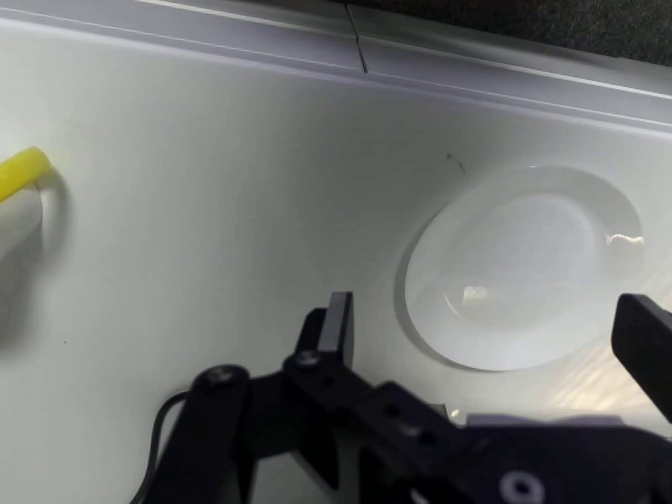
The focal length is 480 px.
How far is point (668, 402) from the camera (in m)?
0.131
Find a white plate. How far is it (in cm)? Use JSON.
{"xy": [526, 274], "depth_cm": 39.0}
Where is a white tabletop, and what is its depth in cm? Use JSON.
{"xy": [227, 175], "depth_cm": 32.5}
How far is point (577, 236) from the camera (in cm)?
37.7
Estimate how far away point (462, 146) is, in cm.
33.0
